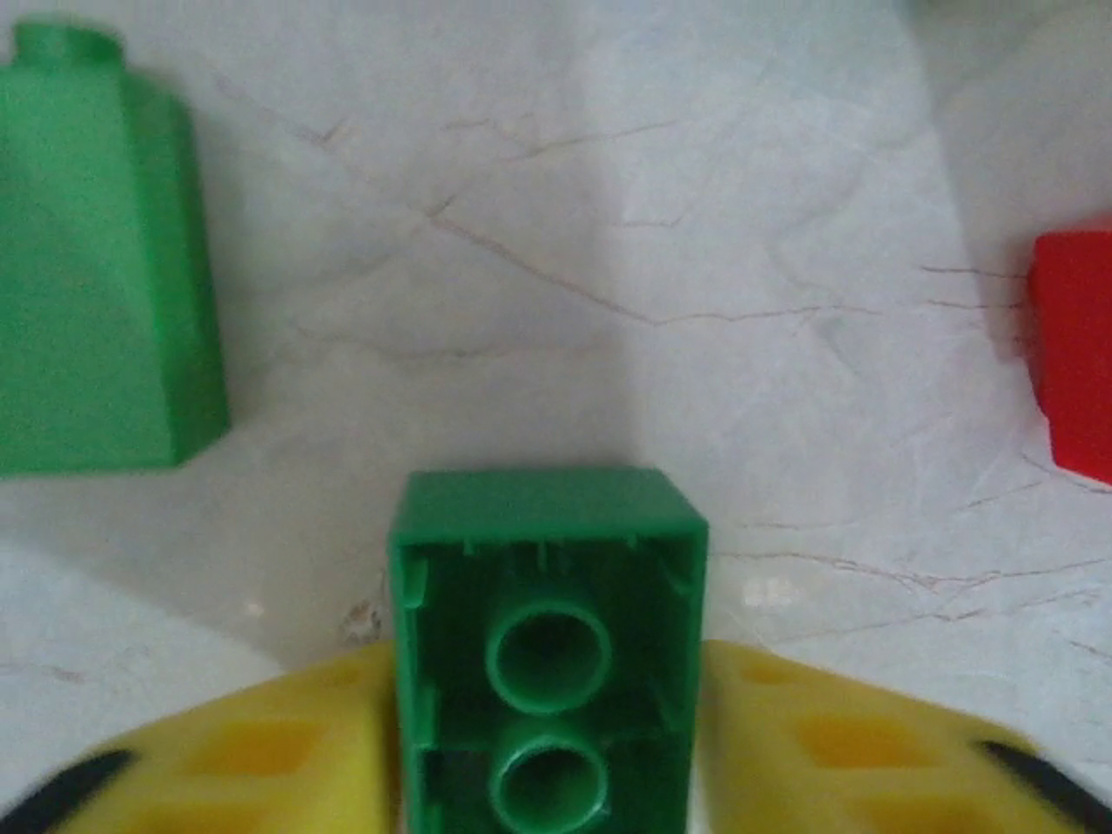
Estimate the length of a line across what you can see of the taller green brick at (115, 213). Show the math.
True size ≈ 4.3 cm
Edges: (115, 37), (115, 469)
Size in pixels = 469 - 37 = 432 px
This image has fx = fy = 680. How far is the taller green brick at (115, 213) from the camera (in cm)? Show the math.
Depth = focal length × true size / size in pixels = 680 × 4.3 / 432 = 6.8 cm
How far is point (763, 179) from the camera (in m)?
0.084
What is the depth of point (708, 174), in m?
0.083
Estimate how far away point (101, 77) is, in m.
0.060
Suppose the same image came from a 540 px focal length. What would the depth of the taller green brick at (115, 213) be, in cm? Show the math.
Depth = focal length × true size / size in pixels = 540 × 4.3 / 432 = 5.4 cm
